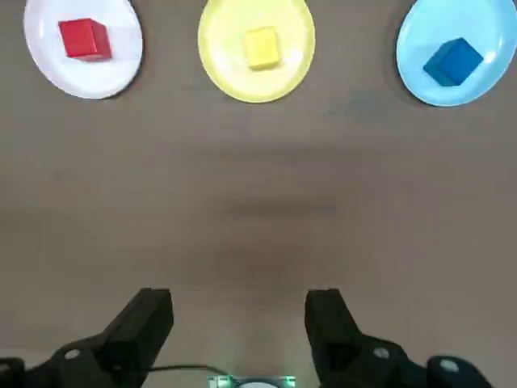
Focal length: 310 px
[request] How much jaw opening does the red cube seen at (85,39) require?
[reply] 6.6cm
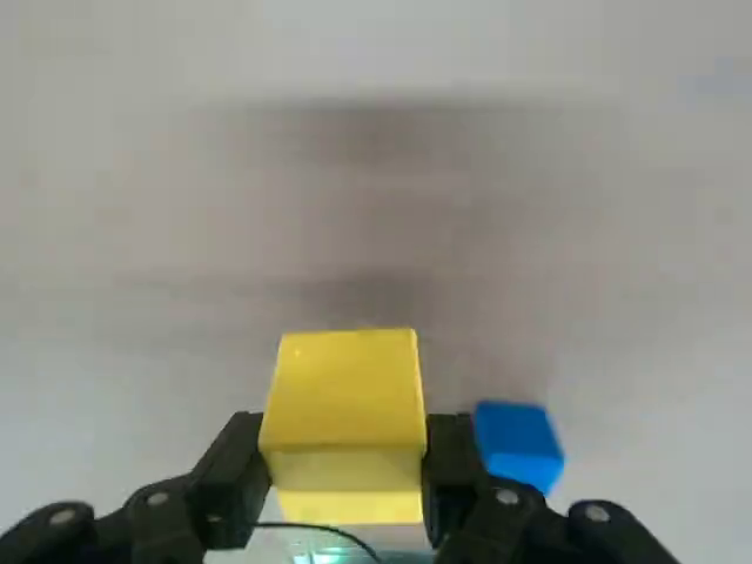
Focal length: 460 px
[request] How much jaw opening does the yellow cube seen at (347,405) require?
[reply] 4.5cm
